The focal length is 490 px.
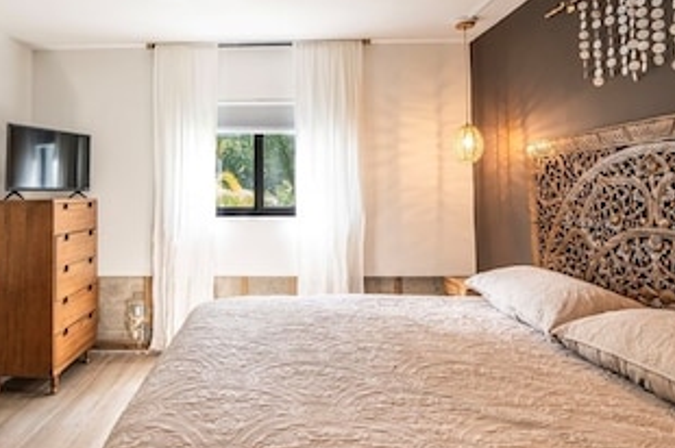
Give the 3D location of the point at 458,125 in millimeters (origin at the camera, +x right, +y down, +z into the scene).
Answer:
(914, -836, 4123)

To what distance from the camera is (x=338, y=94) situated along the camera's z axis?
3.90 metres

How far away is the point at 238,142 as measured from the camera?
4.09m

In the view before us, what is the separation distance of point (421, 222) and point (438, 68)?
1.27m

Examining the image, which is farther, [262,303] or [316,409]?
[262,303]

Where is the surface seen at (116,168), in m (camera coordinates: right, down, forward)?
(-1.88, -0.48, 3.83)

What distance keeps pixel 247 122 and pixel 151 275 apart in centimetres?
150

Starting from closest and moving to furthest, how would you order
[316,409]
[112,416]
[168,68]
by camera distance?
[316,409]
[112,416]
[168,68]

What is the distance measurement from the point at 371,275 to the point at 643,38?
247 centimetres

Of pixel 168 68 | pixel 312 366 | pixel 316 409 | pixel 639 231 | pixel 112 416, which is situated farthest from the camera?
pixel 168 68

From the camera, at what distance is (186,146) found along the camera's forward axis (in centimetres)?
381

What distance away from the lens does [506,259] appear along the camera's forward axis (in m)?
3.74

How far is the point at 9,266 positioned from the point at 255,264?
183 cm

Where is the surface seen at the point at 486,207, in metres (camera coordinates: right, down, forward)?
(1.06, -0.17, 3.98)

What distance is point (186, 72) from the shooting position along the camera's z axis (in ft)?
12.3

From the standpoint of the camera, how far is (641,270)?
2.43 m

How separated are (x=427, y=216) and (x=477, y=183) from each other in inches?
18.1

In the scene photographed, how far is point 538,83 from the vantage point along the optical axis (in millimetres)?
3184

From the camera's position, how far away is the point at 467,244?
4.25 m

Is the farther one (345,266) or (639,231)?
(345,266)

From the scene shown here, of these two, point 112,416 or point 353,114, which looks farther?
point 353,114

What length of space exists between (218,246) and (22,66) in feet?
7.17

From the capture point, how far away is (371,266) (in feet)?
13.7
